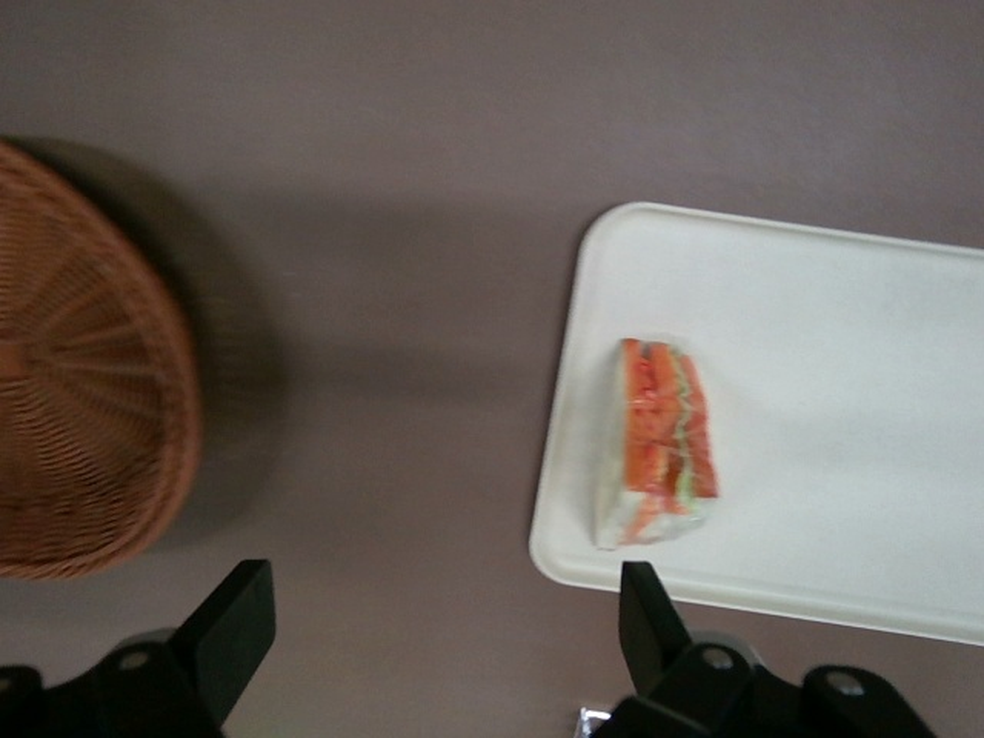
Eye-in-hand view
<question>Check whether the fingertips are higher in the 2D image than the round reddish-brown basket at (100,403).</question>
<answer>no</answer>
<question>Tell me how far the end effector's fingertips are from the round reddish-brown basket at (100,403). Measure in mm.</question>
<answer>348 mm</answer>
